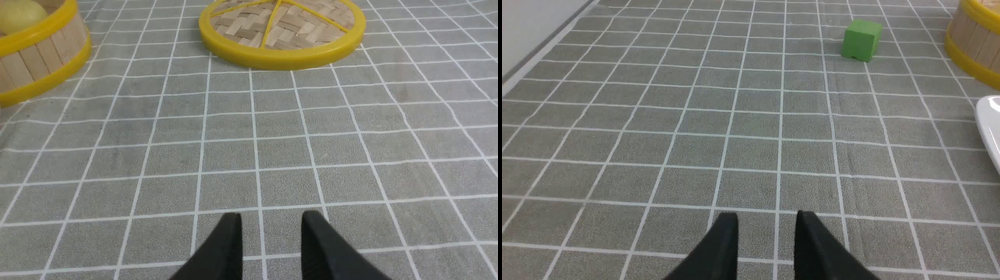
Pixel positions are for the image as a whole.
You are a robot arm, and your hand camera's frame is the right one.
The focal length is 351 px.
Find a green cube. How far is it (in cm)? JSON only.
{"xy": [861, 40], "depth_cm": 41.8}
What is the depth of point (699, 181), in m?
0.285
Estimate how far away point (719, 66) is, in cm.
41.8
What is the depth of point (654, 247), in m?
0.242
